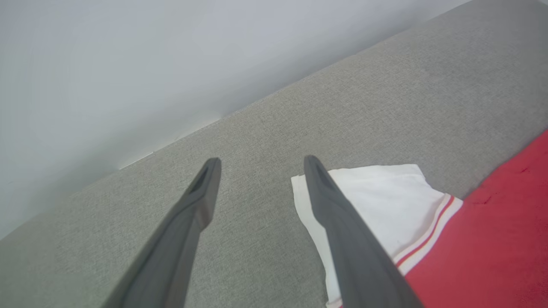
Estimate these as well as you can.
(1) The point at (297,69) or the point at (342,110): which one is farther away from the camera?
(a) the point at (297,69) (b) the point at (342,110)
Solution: (a)
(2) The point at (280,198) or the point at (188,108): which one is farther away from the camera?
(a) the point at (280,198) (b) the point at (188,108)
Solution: (b)
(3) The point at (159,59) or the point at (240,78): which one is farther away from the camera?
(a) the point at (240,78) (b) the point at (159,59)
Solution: (a)
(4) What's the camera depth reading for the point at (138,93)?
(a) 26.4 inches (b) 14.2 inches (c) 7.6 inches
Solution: (b)
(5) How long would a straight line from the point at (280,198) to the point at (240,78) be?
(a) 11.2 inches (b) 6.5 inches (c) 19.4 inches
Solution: (a)
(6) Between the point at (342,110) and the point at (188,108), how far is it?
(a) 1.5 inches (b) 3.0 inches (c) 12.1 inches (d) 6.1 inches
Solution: (c)
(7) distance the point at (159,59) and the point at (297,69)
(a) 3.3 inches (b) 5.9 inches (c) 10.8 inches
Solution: (c)
